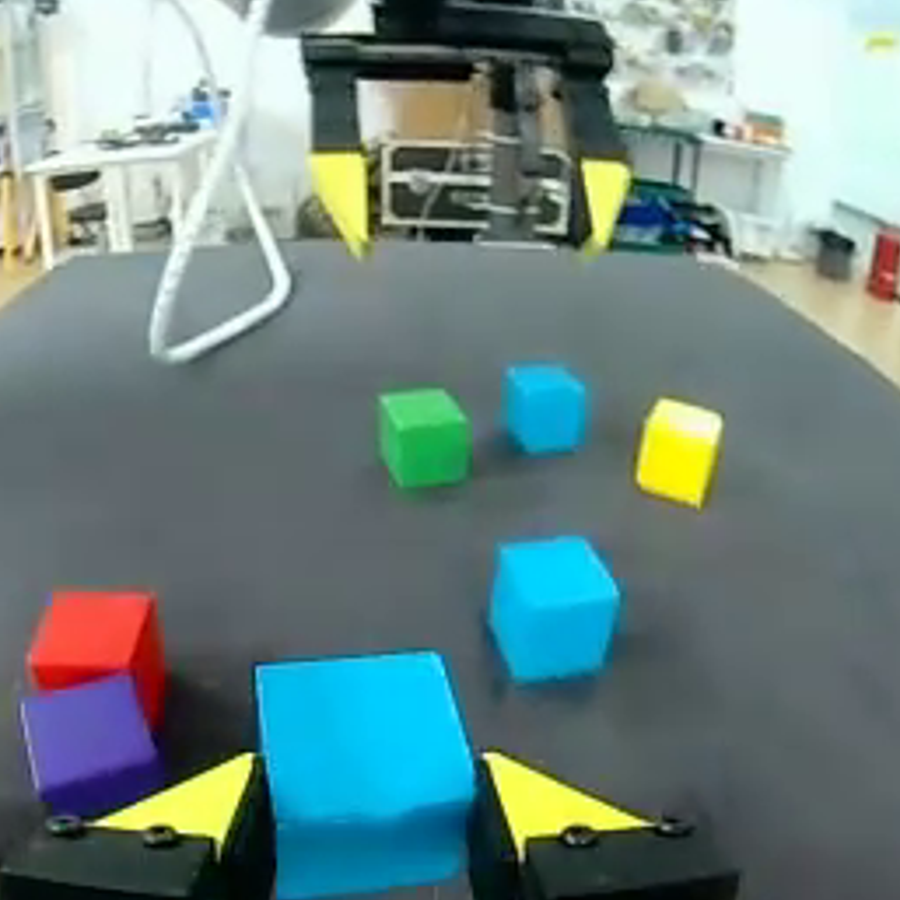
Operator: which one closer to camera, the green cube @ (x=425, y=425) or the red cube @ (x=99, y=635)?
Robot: the red cube
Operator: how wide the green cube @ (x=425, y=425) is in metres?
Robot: 0.038 m
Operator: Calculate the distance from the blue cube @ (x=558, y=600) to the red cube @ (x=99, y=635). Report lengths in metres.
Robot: 0.128 m
